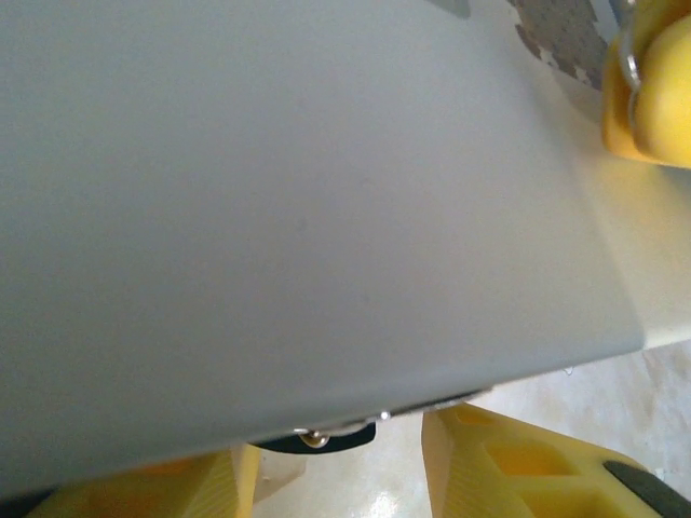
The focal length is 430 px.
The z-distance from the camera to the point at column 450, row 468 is 0.07 m.
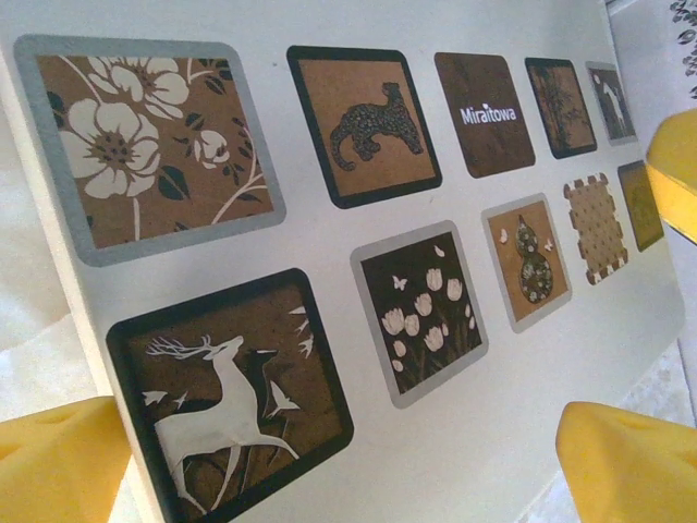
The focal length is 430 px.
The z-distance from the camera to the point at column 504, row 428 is 0.12 m.
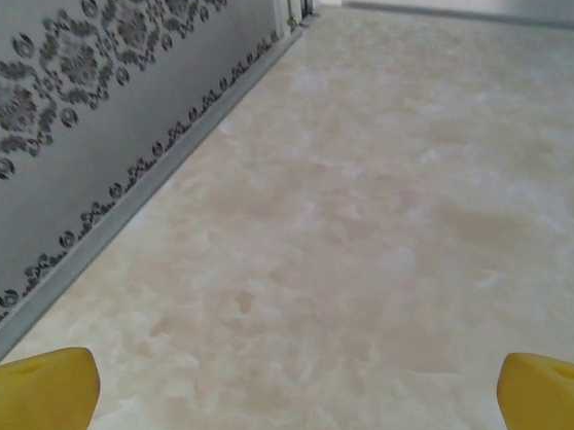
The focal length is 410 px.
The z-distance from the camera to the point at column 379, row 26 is 0.43 m.
